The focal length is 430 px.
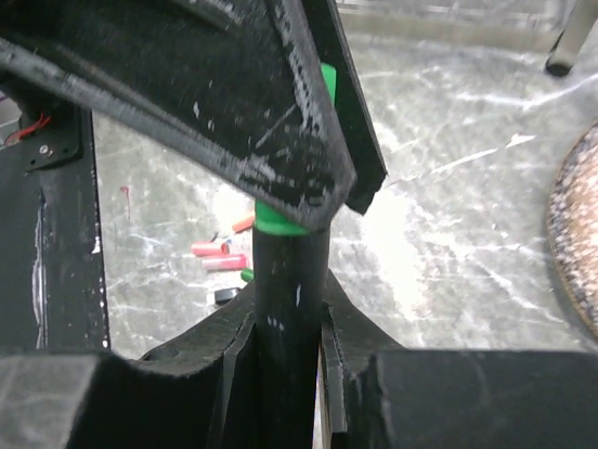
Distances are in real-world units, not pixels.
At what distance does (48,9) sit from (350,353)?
81 millimetres

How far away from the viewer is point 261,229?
0.292 ft

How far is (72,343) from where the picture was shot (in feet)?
1.317

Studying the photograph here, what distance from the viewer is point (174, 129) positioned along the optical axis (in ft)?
0.252

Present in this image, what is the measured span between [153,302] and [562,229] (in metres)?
0.362

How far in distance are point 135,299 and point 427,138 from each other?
31.7 cm

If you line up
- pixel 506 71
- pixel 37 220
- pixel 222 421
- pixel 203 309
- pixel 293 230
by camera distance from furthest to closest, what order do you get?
pixel 37 220
pixel 506 71
pixel 203 309
pixel 293 230
pixel 222 421

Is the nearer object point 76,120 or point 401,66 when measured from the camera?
point 401,66

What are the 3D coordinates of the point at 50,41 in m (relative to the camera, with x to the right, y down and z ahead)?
(-0.044, -0.033, 0.077)

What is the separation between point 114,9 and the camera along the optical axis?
0.075m

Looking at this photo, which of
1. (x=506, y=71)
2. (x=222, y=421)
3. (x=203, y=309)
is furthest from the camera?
(x=506, y=71)

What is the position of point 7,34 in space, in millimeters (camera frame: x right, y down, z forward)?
(-51, -33, 75)

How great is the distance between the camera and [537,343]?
1.061ft

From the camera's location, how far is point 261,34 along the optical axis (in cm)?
7.1

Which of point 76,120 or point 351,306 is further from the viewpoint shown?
point 76,120

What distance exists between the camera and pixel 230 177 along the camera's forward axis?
0.077 metres

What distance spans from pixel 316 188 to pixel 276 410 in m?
0.057

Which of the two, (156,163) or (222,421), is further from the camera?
(156,163)

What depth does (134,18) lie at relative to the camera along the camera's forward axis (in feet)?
0.247

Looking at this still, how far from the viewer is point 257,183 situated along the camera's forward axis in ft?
0.251

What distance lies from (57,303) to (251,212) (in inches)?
8.27

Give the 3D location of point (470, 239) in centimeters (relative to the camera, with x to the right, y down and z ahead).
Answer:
(14.8, 1.3, 36.3)
